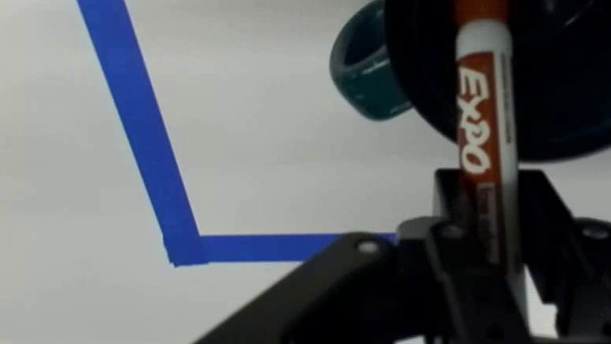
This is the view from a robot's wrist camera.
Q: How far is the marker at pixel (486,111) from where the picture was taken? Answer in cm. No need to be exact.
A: approx. 16 centimetres
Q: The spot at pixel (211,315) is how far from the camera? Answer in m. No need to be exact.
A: approx. 0.42 metres
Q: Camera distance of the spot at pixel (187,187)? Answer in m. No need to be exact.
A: approx. 0.35 metres
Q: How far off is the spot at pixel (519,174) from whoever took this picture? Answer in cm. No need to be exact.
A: approx. 16 centimetres
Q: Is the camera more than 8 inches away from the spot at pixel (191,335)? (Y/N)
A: Y
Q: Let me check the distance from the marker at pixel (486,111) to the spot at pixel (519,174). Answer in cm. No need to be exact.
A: approx. 2 centimetres
